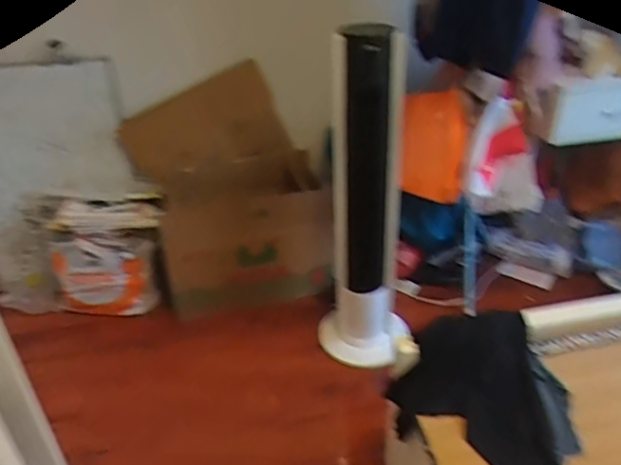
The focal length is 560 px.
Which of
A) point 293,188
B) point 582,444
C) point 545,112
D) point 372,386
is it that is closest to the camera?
point 582,444

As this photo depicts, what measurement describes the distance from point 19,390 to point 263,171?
1.235m

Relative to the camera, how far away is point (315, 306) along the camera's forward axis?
2050mm

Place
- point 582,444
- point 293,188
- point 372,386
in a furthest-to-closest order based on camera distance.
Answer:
point 293,188 → point 372,386 → point 582,444

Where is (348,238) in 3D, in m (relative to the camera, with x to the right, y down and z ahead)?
(0.119, 0.020, 1.763)

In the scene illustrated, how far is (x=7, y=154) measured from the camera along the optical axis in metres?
2.000

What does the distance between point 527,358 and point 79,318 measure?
1.746 metres

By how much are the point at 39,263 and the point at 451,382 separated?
1.702 m

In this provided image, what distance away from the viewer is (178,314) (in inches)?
85.54

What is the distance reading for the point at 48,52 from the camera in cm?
196.8

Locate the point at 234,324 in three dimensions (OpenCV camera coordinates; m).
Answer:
(-0.288, 0.345, 2.097)

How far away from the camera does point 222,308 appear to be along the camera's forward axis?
2.095m

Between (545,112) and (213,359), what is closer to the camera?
(213,359)

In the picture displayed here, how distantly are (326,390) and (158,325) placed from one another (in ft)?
2.381

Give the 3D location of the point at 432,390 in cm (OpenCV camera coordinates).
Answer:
(26.7, 34.5, 121.6)

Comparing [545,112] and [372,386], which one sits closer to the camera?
[372,386]

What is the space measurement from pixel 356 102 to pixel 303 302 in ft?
2.608

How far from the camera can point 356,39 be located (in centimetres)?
145.7

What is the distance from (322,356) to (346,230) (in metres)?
0.480

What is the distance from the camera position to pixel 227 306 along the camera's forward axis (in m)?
2.076

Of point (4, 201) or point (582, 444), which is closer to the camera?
point (582, 444)

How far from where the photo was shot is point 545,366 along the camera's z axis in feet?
4.066

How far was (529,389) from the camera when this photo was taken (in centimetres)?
118.1
